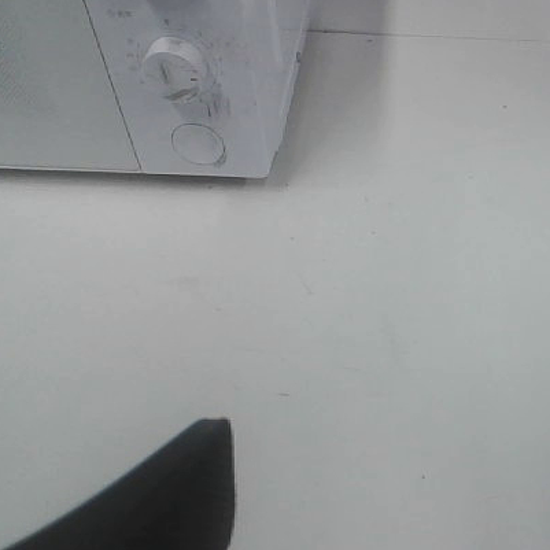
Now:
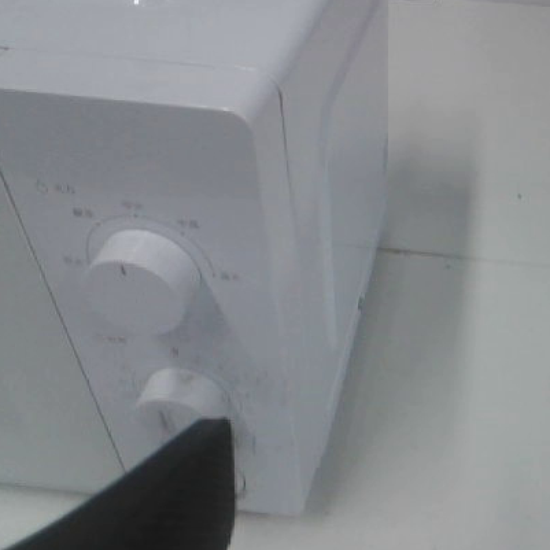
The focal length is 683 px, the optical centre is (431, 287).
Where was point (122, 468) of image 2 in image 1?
[132, 144]
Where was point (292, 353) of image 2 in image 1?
[250, 24]
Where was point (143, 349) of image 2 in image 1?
[143, 19]
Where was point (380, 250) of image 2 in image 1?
[312, 28]
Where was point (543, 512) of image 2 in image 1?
[445, 180]
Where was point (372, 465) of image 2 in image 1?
[318, 160]
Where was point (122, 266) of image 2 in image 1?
out of view
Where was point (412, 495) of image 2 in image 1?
[349, 175]
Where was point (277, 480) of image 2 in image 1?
[248, 144]
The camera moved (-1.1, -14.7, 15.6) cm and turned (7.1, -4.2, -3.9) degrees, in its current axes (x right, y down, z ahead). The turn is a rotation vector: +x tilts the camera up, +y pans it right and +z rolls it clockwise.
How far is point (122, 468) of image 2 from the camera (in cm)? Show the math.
In image 1: (132, 144)
Lens distortion: small
Corrected for the turn = (132, 144) rotated by (-7.1, 4.2, 3.9) degrees = (202, 216)
Shift in y = 216 - 468 = -252 px
Pixels from centre = 216 - 287 = -71 px
Depth = (focal length * move down - pixels from centre * move ahead) / shift = (683 * (-14.7) - (-71) * 15.6) / (-252) = (-10040.1 - (-1107.6)) / (-252) = -8932.5 / (-252) = 35.4 cm
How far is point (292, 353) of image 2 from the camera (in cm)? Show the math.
In image 1: (250, 24)
Lens distortion: small
Corrected for the turn = (250, 24) rotated by (-7.1, 4.2, 3.9) degrees = (323, 111)
Shift in y = 111 - 353 = -242 px
Pixels from centre = 111 - 287 = -176 px
Depth = (focal length * move down - pixels from centre * move ahead) / shift = (683 * (-14.7) - (-176) * 15.6) / (-242) = (-10040.1 - (-2745.6)) / (-242) = -7294.5 / (-242) = 30.1 cm
